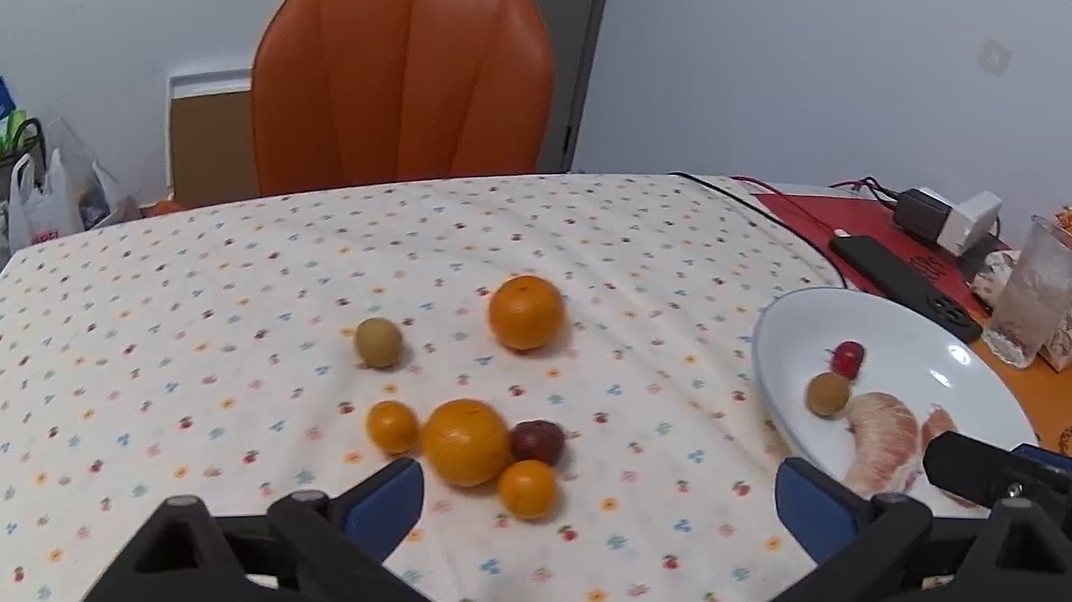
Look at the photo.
Query: Measuring x from the photo's centre, increasing to the left, is the plate at (916, 360)'s horizontal error positive or negative?
Result: negative
Query: Sorting the image centre and the plate at (916, 360) by x descending, which comes first, the object or the centre?
Result: the object
